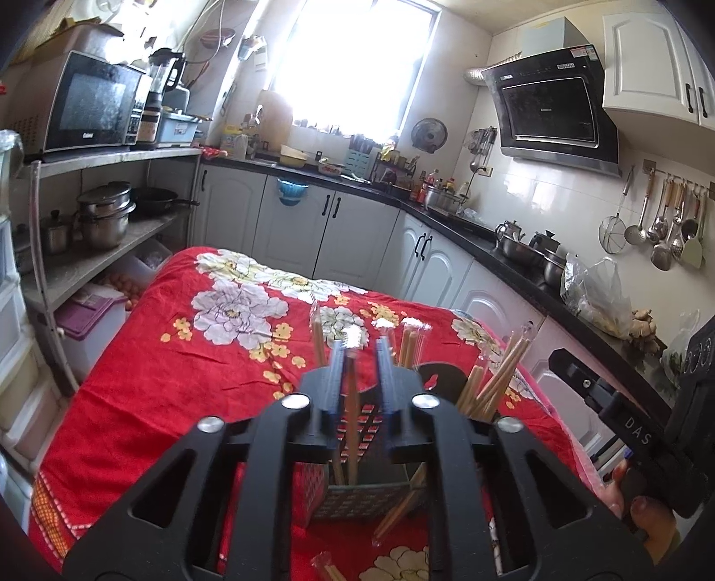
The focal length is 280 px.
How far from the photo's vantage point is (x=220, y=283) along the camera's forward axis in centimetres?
46.1

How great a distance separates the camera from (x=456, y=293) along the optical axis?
38.82 inches

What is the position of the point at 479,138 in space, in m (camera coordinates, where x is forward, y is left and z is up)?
(1.767, -0.951, 1.134)

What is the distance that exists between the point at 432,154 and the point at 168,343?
2.213 metres

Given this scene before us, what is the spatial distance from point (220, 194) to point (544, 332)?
1645 millimetres

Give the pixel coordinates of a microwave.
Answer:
[90,107]

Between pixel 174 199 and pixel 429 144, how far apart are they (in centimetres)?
185.5

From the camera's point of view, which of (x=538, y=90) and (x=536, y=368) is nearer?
(x=536, y=368)

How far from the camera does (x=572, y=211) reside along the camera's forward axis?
990mm

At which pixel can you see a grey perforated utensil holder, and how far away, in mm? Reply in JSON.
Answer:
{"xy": [358, 496], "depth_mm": 152}

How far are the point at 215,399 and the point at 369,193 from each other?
1.482 meters

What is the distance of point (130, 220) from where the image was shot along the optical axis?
3.044ft

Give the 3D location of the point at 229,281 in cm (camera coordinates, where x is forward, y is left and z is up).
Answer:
(47.6, 23.7, 0.7)

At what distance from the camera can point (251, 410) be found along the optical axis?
0.910 ft

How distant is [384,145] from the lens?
6.393ft

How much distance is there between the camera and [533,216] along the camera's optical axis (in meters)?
1.253

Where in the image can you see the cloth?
[298, 549]

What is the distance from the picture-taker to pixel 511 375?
8.56 inches

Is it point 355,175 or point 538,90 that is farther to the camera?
point 355,175

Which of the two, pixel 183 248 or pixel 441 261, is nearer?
pixel 441 261

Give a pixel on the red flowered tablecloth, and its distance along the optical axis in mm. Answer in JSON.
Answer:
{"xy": [179, 358], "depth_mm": 300}
